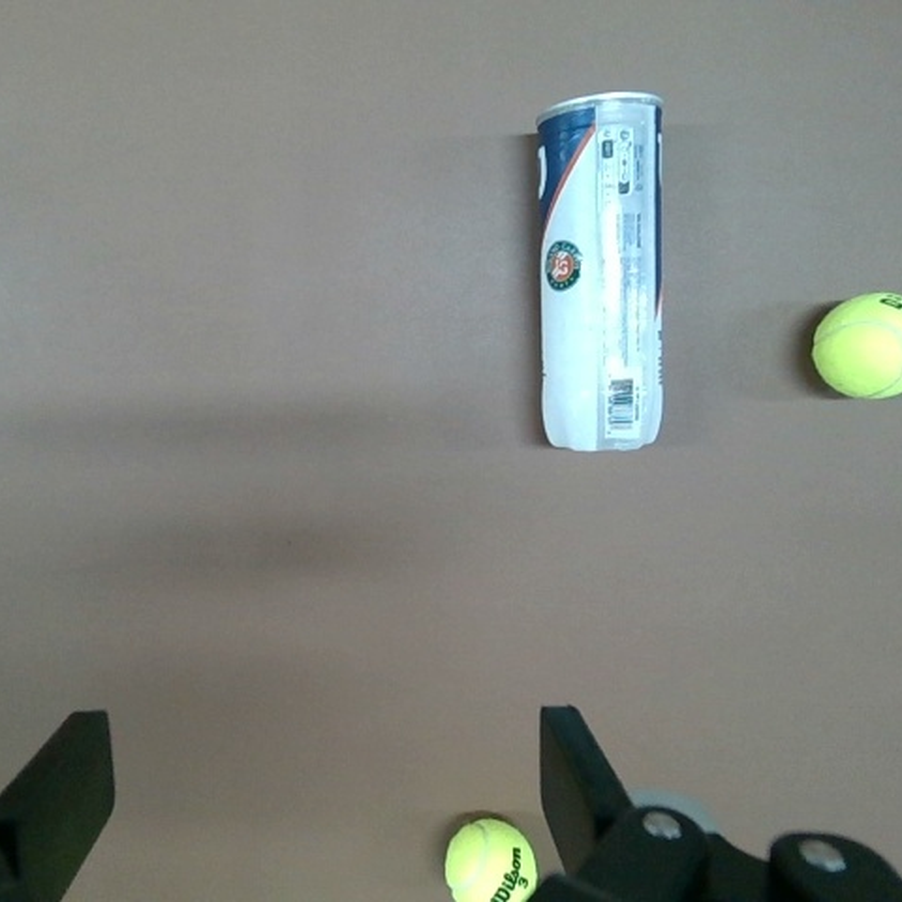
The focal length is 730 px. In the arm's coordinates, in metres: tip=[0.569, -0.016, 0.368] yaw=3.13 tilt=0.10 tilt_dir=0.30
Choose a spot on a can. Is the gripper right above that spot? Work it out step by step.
Can: pixel (602, 139)
Where the gripper would land: (403, 460)
Offset right in the picture ~ 0.119 m
Offset up in the picture ~ 0.200 m
Picture right, in the arm's axes = (cos(yaw), sin(yaw)) = (cos(3.13), sin(3.13)) = (-1.000, 0.012)
Picture up, in the arm's axes = (-sin(yaw), cos(yaw)) = (-0.012, -1.000)
Move = offset right * picture right + offset up * picture up = 0.119 * (-1.000, 0.012) + 0.200 * (-0.012, -1.000) = (-0.121, -0.199) m
Goal = tip + move = (0.569, -0.016) + (-0.121, -0.199) = (0.448, -0.215) m
Distance to move = sqrt((-0.121)**2 + (-0.199)**2) = 0.233 m
Lined up (within 0.02 m)? 0.233 >= 0.02, so no
